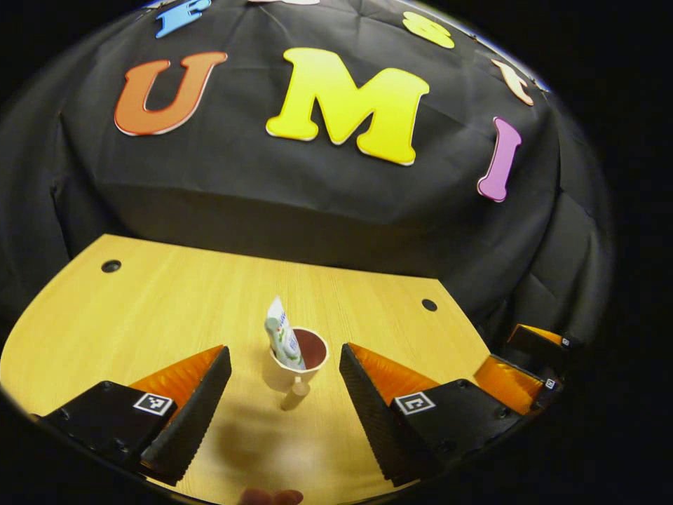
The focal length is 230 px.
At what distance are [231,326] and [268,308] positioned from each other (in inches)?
3.23

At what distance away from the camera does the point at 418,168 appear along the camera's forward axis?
48.0 cm

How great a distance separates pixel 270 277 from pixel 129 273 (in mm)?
314

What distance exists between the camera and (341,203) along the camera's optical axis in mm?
483

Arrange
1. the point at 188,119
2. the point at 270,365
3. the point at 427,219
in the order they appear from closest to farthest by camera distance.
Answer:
1. the point at 270,365
2. the point at 188,119
3. the point at 427,219

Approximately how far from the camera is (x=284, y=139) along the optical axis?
0.392 m

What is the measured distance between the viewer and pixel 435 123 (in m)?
0.425

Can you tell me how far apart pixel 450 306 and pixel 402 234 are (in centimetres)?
27.0

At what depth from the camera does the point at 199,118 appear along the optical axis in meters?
0.318

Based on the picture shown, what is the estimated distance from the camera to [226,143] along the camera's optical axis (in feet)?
1.193

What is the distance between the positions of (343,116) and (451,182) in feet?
1.071

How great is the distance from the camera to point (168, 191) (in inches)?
14.61

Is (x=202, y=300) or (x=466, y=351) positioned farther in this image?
(x=466, y=351)

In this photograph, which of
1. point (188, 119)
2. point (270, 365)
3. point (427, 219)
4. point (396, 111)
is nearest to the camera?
point (270, 365)

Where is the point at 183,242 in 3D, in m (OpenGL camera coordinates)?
(-0.365, 0.031, -0.449)

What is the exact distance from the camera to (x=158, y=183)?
0.353 meters

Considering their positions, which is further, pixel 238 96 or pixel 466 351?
pixel 466 351

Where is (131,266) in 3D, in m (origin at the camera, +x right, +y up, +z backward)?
(-0.430, -0.031, -0.328)

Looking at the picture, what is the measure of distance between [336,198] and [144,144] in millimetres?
466

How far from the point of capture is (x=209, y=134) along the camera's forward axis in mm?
342

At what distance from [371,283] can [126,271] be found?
0.572m

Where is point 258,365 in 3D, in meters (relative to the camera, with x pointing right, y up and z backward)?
(-0.106, -0.188, -0.275)
